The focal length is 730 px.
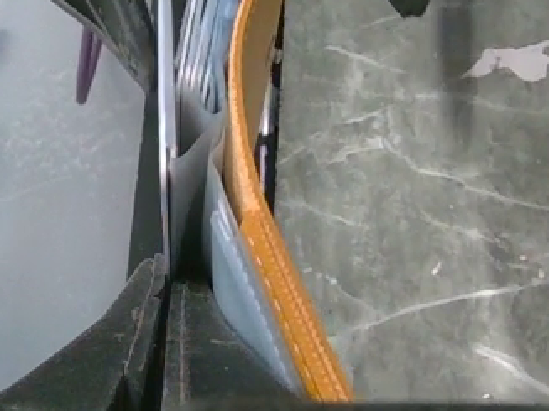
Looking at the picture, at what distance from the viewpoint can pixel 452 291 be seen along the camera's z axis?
0.835 feet

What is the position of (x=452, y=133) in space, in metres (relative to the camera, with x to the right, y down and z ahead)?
(0.063, -0.026, 0.269)

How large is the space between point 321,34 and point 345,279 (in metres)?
0.118

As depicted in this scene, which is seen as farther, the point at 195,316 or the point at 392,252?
the point at 392,252

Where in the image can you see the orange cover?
(261, 41)

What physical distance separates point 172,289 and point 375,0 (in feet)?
0.740

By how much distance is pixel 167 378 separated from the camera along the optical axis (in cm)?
8.8

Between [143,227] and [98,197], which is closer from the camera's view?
[143,227]

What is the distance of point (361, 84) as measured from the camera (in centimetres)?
31.2

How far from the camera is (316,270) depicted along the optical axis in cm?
30.7

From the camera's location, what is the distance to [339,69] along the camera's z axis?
324 mm

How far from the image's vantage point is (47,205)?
549 millimetres

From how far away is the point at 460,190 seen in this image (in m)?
0.261

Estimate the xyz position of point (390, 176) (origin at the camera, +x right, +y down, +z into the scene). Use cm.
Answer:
(4.4, -1.1, 28.8)

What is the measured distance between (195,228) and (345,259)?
170mm

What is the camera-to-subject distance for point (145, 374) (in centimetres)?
8.9

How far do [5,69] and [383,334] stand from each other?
1.908 ft

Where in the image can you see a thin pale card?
[163, 108]

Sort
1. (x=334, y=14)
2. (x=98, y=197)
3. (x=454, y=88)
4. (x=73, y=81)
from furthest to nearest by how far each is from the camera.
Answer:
1. (x=73, y=81)
2. (x=98, y=197)
3. (x=334, y=14)
4. (x=454, y=88)
